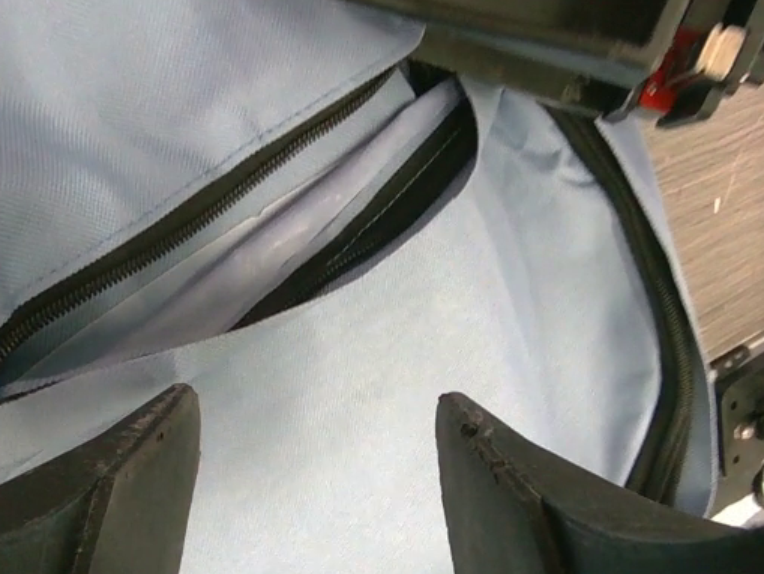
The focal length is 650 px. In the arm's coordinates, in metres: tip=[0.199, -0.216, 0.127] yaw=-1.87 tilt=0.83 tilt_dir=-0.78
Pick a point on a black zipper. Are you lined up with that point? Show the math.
Black zipper: pixel (443, 155)
Where the gripper would land if it went straight down: (237, 355)
Offset right in the image: about 0.072 m
Offset up in the image: about 0.062 m
Image right, in the arm's axes = (cos(yaw), sin(yaw)) = (cos(-1.87), sin(-1.87)) = (-0.295, -0.956)
Image up, in the arm's axes = (-sin(yaw), cos(yaw)) = (0.956, -0.295)
Move = offset right * image right + offset up * image up = 0.072 * (-0.295, -0.956) + 0.062 * (0.956, -0.295) = (0.038, -0.087) m
Target = tip + move = (0.199, -0.216) + (0.038, -0.087) = (0.237, -0.303) m
Distance to move = sqrt(0.038^2 + (-0.087)^2) = 0.095 m
Lined up (within 0.02 m)? 0.095 >= 0.02, so no
